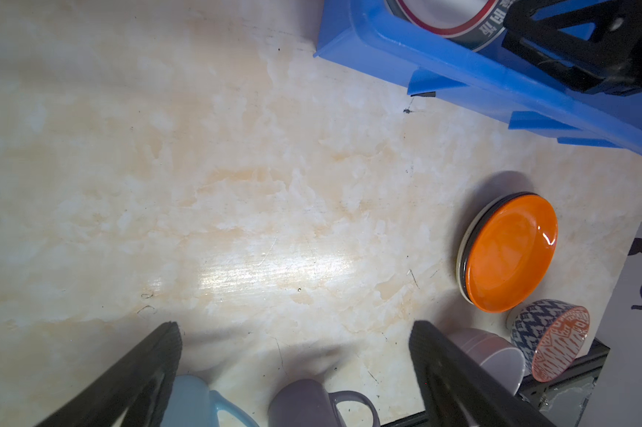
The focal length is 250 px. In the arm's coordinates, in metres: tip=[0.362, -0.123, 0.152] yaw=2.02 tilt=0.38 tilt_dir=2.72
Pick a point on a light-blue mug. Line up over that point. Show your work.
Light-blue mug: pixel (194, 405)
Spot straight below the gripper: (244, 222)
Error right in the picture ≈ -0.053 m
Error up in the picture ≈ -0.141 m
Picture right, in the arm's axes = (cos(yaw), sin(yaw)) = (cos(2.02), sin(2.02)) = (-0.434, 0.901)
Picture up, in the arm's axes = (-sin(yaw), cos(yaw)) = (-0.901, -0.434)
Move = error right · picture right + error up · picture up = -0.053 · (-0.434, 0.901) + (-0.141) · (-0.901, -0.434) = (0.150, 0.013) m
New position = tip + move = (0.362, -0.123) + (0.150, 0.013) = (0.512, -0.110) m
Length of the move = √(0.150² + 0.013²) = 0.151 m
Lined up before the move (within 0.02 m)? 0.151 ≥ 0.02, so no
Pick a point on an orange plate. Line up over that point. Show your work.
Orange plate: pixel (510, 256)
Spot straight below the gripper: (244, 222)
Error right in the picture ≈ 0.356 m
Error up in the picture ≈ -0.077 m
Picture right, in the arm's axes = (cos(yaw), sin(yaw)) = (cos(2.02), sin(2.02)) = (-0.434, 0.901)
Picture up, in the arm's axes = (-sin(yaw), cos(yaw)) = (-0.901, -0.434)
Move = error right · picture right + error up · picture up = 0.356 · (-0.434, 0.901) + (-0.077) · (-0.901, -0.434) = (-0.085, 0.354) m
New position = tip + move = (0.362, -0.123) + (-0.085, 0.354) = (0.277, 0.231) m
Length of the move = √((-0.085)² + 0.354²) = 0.364 m
Lined up before the move (within 0.02 m)? 0.364 ≥ 0.02, so no
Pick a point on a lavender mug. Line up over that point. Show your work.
Lavender mug: pixel (302, 405)
Spot straight below the gripper: (244, 222)
Error right in the picture ≈ 0.050 m
Error up in the picture ≈ -0.193 m
Picture right, in the arm's axes = (cos(yaw), sin(yaw)) = (cos(2.02), sin(2.02)) = (-0.434, 0.901)
Picture up, in the arm's axes = (-sin(yaw), cos(yaw)) = (-0.901, -0.434)
Move = error right · picture right + error up · picture up = 0.050 · (-0.434, 0.901) + (-0.193) · (-0.901, -0.434) = (0.152, 0.129) m
New position = tip + move = (0.362, -0.123) + (0.152, 0.129) = (0.514, 0.006) m
Length of the move = √(0.152² + 0.129²) = 0.199 m
Lined up before the move (within 0.02 m)? 0.199 ≥ 0.02, so no
